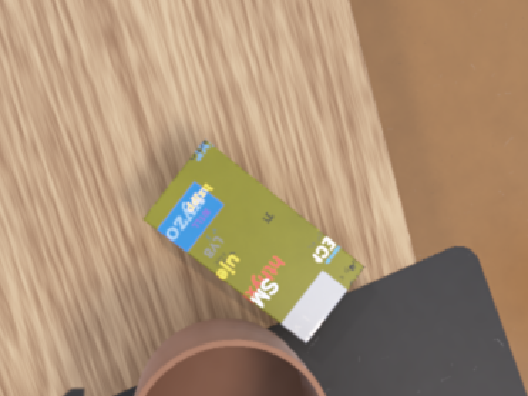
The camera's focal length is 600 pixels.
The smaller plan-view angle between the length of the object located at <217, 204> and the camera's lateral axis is 38 degrees.
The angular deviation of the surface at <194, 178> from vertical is 90 degrees.
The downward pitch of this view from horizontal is 82 degrees.
